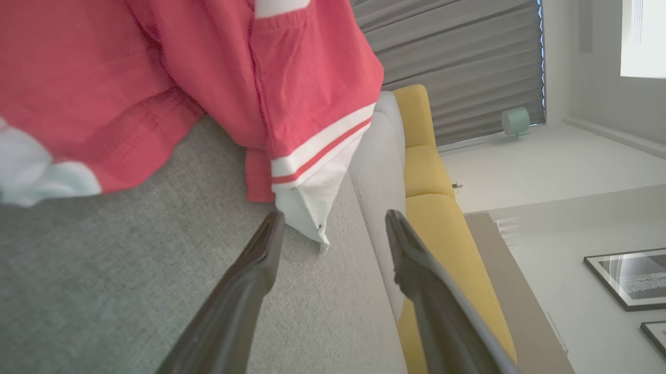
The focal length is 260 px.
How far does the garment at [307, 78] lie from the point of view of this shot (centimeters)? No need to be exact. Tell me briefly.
The garment at [307, 78] sits 12 cm from the camera.

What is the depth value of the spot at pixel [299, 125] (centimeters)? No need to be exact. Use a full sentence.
In this image, the depth of the spot at pixel [299, 125] is roughly 13 cm.

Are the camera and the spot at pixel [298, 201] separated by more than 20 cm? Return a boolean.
False

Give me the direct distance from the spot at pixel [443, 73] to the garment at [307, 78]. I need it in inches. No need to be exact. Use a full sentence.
A straight line from the spot at pixel [443, 73] to the garment at [307, 78] would be 147 in long.

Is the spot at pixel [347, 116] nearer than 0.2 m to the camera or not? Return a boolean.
True

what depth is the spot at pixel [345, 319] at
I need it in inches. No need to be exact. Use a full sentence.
Seen from the camera, the spot at pixel [345, 319] lies at a depth of 10 in.

